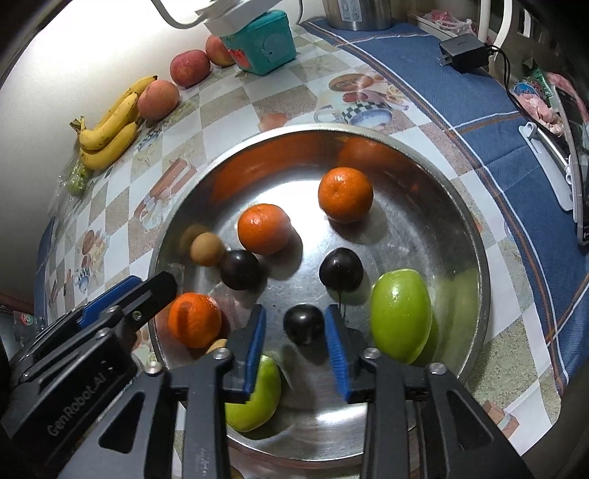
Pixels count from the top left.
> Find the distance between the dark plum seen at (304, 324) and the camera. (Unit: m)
0.122 meters
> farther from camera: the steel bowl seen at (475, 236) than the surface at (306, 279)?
nope
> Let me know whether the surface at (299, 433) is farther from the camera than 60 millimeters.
yep
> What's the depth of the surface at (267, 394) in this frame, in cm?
11.3 centimeters
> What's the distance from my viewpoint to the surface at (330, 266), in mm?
134 millimeters
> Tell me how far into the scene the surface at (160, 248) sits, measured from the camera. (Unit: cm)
15.8 centimeters
